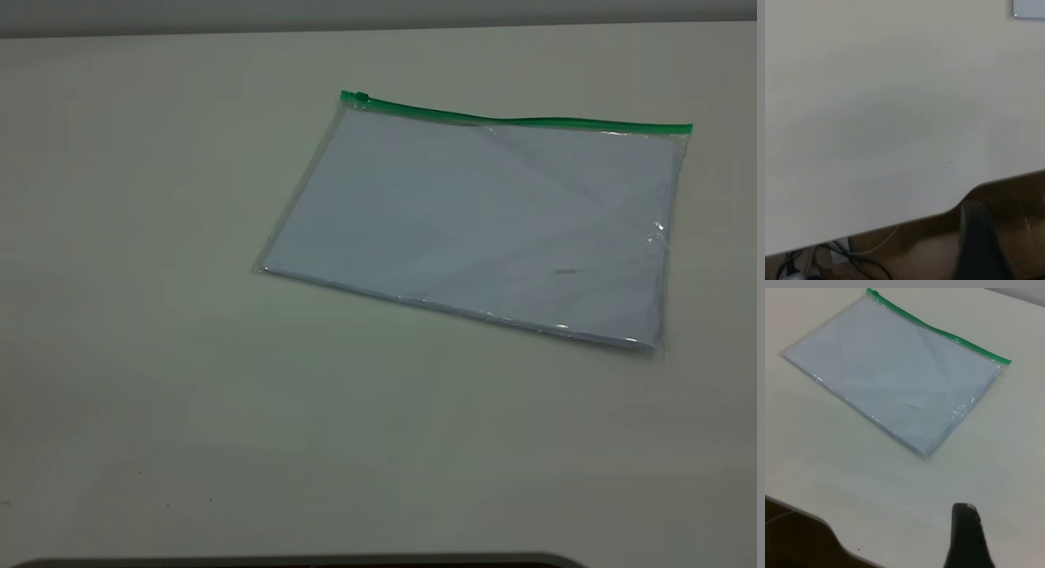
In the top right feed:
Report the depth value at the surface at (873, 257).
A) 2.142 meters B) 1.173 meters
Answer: B
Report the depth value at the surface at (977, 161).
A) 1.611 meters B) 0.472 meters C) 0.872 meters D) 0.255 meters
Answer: B
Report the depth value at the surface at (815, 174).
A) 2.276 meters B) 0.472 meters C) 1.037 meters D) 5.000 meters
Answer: B
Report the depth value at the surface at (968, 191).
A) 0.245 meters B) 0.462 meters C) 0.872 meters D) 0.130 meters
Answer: B
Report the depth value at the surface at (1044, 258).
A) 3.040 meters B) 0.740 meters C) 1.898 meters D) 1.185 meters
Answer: D
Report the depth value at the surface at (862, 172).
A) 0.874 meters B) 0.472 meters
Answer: B
